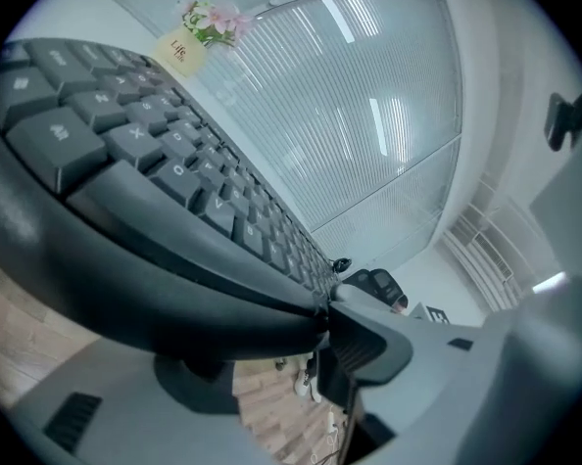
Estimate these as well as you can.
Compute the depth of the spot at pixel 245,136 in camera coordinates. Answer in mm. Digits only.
493
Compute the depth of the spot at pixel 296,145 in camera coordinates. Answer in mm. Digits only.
582
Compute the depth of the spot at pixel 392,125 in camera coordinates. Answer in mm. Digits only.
605
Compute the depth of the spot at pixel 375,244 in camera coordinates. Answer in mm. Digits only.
1397
